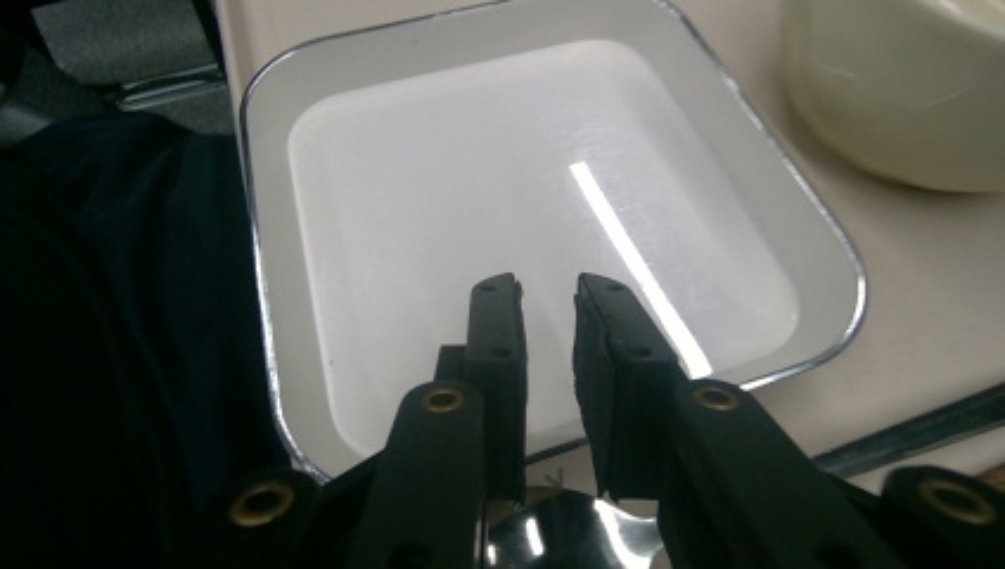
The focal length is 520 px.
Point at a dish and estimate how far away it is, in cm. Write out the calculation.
Location: (475, 178)
Opposite edges: (258, 282), (794, 170)
Size in pixels = sqrt((794 - 258)^2 + (282 - 170)^2) = 548 px
Real size: about 16.9 cm
Distance from the camera = focal length * real size / size in pixels = 520 * 16.9 / 548 = 16.0 cm
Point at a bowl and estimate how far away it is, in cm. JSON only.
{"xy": [899, 81], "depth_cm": 12.8}
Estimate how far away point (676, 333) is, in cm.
14.5
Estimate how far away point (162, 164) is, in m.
0.243
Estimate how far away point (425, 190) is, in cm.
16.8
